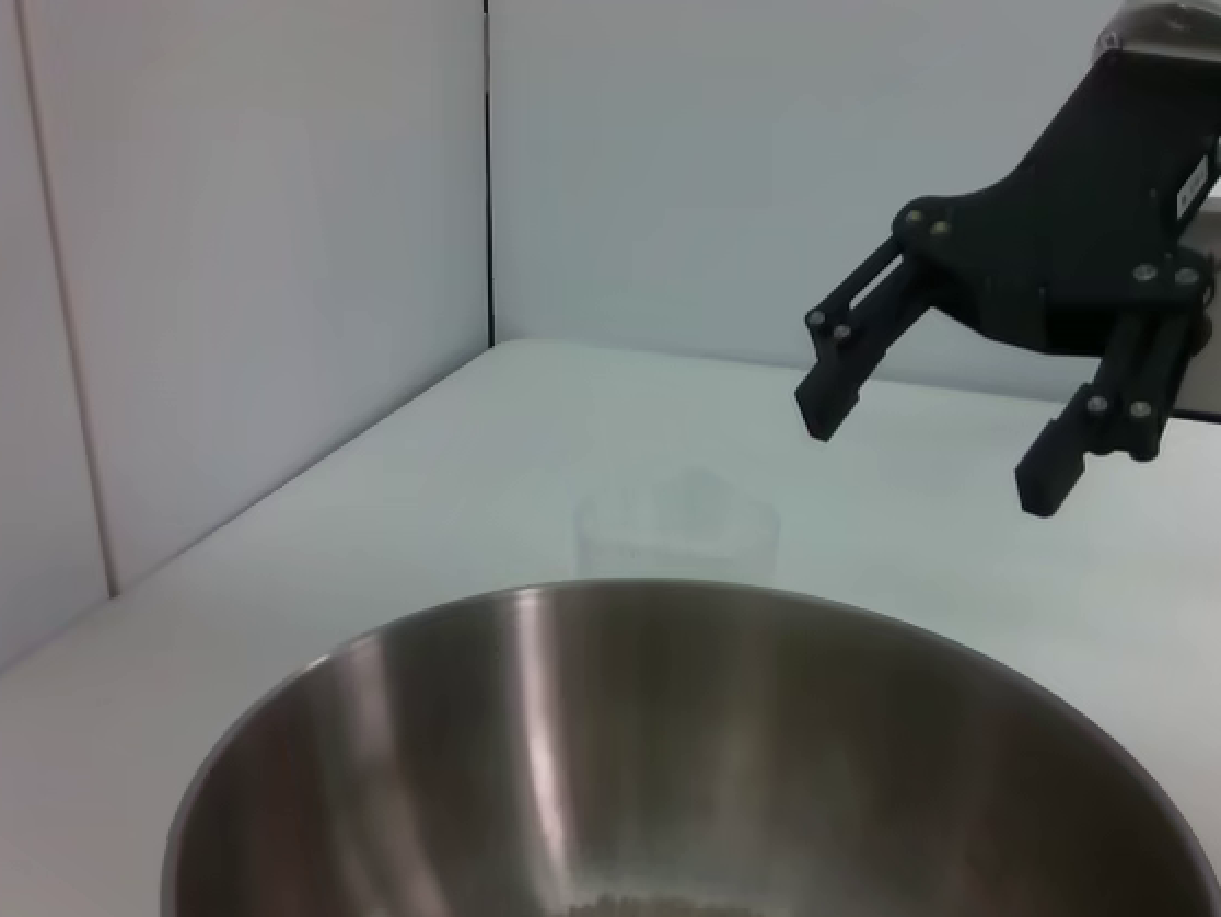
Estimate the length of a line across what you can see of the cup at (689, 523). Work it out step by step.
True size ~ 9.6 cm
Edge pixels: (574, 518), (779, 528)
Size in the image = sqrt((779 - 574)**2 + (528 - 518)**2) = 205 px
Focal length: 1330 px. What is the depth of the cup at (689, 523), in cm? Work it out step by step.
Depth = focal length * true size / size in the image = 1330 * 9.6 / 205 = 62.3 cm
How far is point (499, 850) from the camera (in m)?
0.38
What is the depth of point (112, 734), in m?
0.47
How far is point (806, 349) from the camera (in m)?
0.82
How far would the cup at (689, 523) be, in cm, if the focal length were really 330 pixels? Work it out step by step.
Depth = focal length * true size / size in the image = 330 * 9.6 / 205 = 15.5 cm
